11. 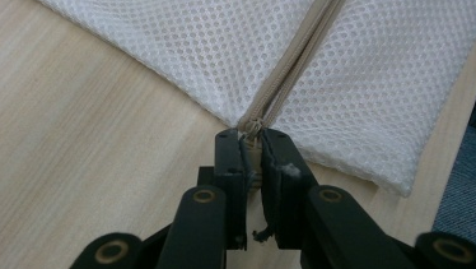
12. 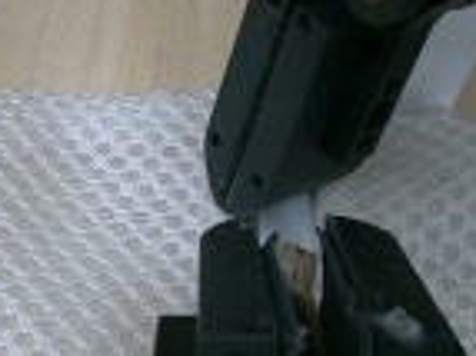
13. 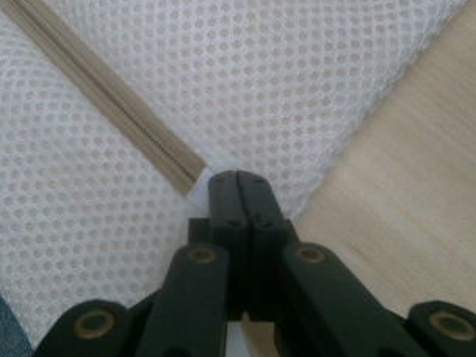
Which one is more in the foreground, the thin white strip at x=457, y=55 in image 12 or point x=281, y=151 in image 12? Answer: Point x=281, y=151 in image 12
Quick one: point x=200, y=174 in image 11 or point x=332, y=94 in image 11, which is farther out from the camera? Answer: Point x=332, y=94 in image 11
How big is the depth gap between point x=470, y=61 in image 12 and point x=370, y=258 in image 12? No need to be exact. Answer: Approx. 43 millimetres
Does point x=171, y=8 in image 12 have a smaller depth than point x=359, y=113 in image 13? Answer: No
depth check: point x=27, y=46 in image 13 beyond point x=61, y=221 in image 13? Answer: Yes
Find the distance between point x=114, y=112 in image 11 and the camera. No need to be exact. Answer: Approx. 134 millimetres
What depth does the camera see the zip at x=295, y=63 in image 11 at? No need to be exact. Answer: Approx. 135 millimetres
